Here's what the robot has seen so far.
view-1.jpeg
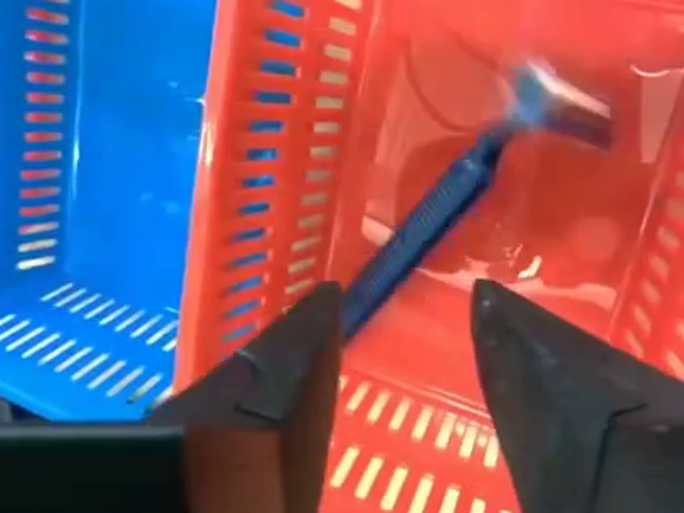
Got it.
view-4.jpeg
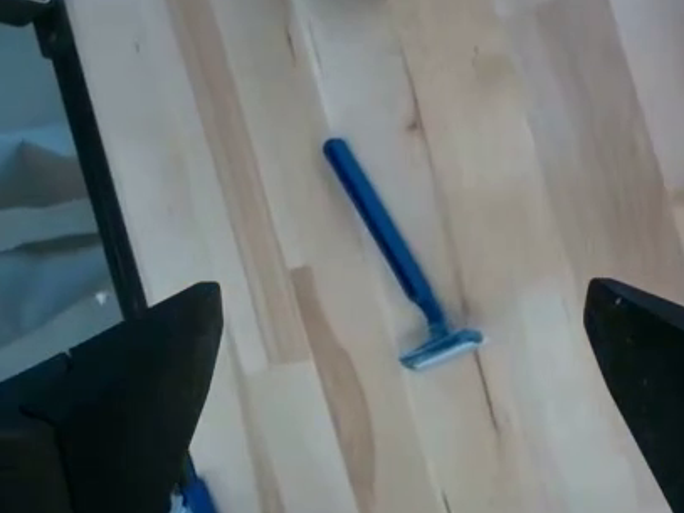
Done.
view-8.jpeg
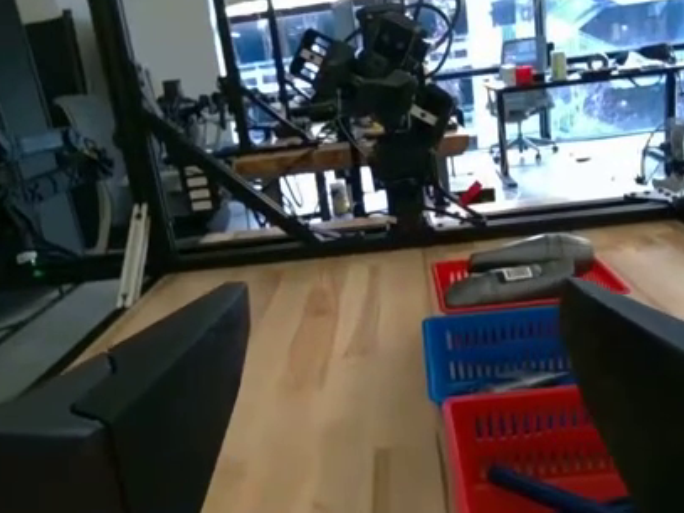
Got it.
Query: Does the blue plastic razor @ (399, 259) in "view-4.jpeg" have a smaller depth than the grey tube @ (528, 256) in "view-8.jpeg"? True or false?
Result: true
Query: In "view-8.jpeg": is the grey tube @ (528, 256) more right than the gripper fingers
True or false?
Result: true
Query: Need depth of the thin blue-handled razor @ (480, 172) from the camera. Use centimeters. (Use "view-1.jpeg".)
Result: 15.2 centimetres
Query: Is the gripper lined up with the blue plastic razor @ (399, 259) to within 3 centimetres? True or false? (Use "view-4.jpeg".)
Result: false
